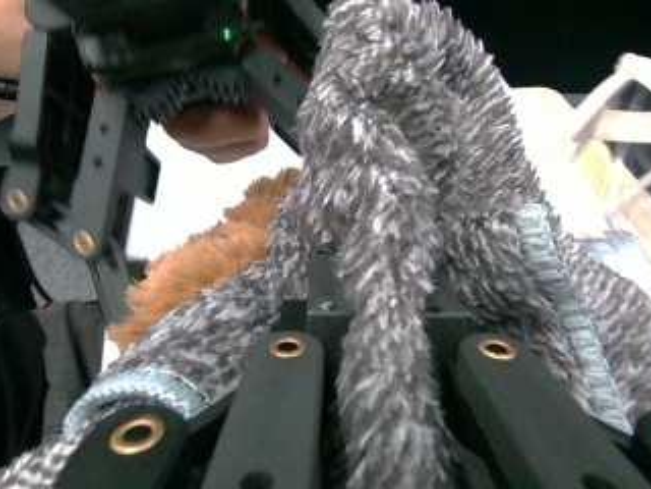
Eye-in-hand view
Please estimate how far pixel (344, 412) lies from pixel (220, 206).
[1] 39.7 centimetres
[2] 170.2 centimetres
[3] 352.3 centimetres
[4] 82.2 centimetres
1
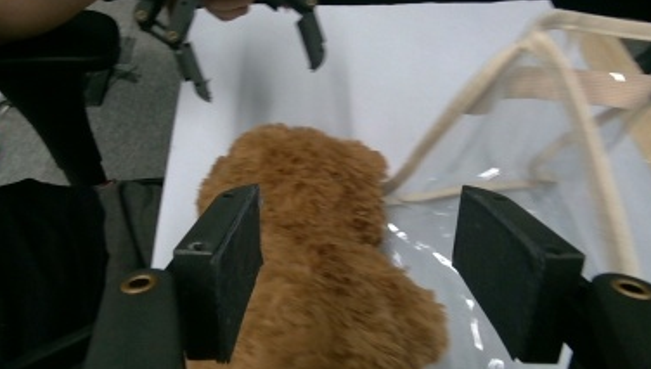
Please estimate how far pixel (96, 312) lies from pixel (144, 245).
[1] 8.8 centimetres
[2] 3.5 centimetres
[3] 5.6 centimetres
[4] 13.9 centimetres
1
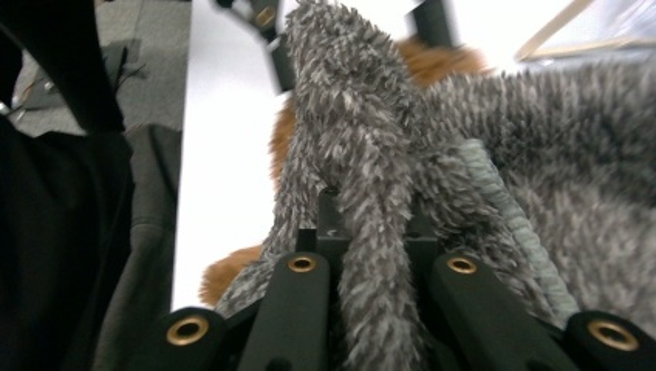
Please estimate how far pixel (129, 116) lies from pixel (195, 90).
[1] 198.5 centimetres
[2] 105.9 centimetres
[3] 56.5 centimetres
2
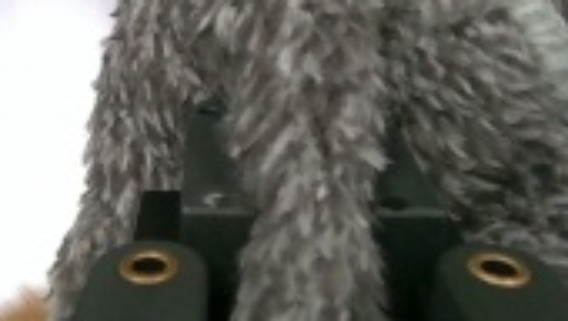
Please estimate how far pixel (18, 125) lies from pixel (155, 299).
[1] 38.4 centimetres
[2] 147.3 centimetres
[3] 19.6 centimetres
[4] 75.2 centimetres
3
